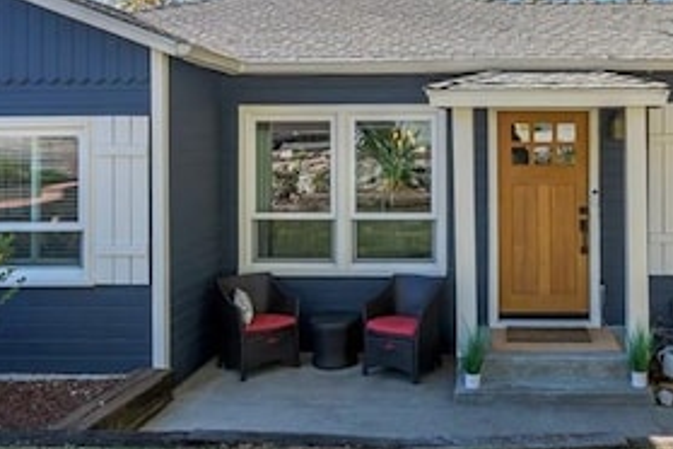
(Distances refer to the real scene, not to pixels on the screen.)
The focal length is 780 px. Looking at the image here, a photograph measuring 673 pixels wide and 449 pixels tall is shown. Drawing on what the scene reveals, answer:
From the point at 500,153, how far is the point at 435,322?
180 centimetres

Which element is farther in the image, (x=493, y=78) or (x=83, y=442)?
(x=493, y=78)

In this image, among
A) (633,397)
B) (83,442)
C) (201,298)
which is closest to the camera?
(83,442)

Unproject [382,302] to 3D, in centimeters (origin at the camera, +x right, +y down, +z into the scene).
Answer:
(48, 75, 789)

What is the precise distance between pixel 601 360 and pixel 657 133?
7.75 feet

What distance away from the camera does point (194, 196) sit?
7.77m

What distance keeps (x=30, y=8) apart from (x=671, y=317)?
6733mm

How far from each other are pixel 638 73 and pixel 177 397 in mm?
5309

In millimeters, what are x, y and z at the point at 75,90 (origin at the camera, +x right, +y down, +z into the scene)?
(-2292, -1216, 7140)

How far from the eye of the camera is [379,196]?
8298mm

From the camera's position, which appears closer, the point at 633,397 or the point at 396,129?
the point at 633,397

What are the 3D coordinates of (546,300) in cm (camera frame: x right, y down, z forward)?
(214, 75, 794)

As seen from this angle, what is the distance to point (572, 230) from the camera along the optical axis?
7831 millimetres

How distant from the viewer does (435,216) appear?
8.20m

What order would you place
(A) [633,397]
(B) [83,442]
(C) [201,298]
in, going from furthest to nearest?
(C) [201,298]
(A) [633,397]
(B) [83,442]

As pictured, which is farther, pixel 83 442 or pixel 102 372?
pixel 102 372

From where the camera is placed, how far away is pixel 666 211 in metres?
7.63

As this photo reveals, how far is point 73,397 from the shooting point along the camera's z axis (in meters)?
6.77

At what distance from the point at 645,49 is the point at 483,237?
2566 mm

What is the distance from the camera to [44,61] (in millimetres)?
7139

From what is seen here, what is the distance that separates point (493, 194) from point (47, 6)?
4.51 m

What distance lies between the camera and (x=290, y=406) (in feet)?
22.2

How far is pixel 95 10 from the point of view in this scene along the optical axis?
6.86 meters
